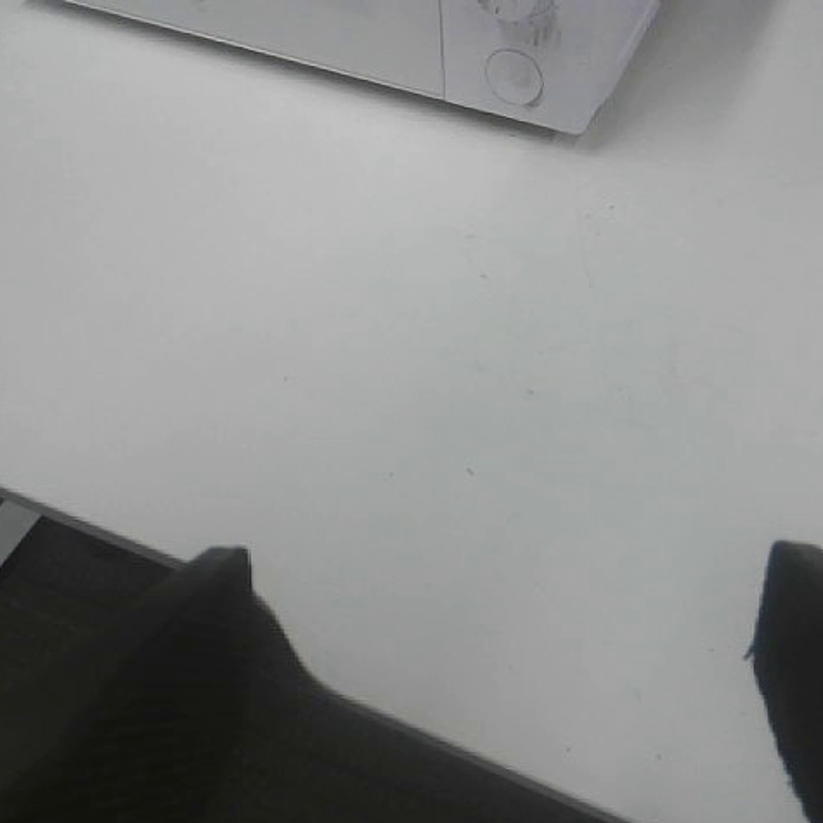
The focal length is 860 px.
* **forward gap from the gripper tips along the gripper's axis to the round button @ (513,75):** 43.8 centimetres
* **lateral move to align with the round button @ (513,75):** right 1.4 centimetres
